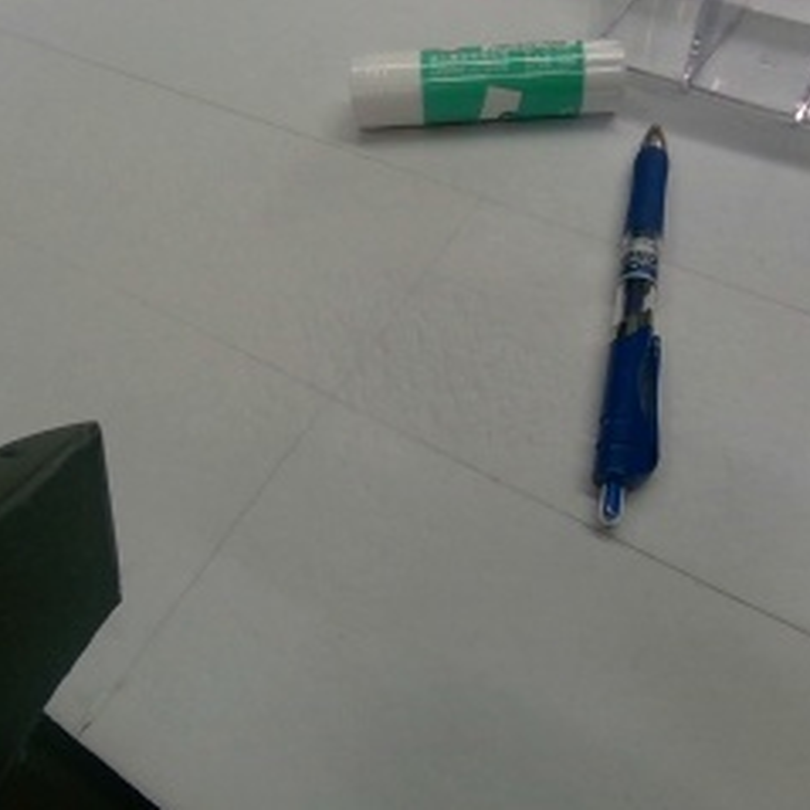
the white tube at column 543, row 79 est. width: 0.9 inches.
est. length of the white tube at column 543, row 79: 3.7 inches.
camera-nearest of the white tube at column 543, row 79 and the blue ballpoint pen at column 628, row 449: The blue ballpoint pen.
